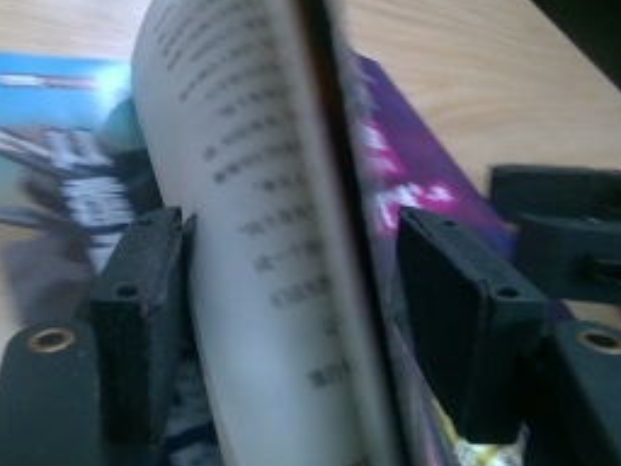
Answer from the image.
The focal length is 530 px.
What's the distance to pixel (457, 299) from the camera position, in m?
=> Estimated at 0.082 meters.
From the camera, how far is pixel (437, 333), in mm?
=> Its depth is about 88 millimeters.
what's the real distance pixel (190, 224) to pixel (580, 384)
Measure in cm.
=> Looks like 6.4 centimeters.
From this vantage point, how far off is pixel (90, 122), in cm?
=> 14.6 centimeters from the camera.
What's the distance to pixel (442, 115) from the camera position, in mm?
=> Around 276 millimeters.
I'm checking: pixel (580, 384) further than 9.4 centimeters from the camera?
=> no
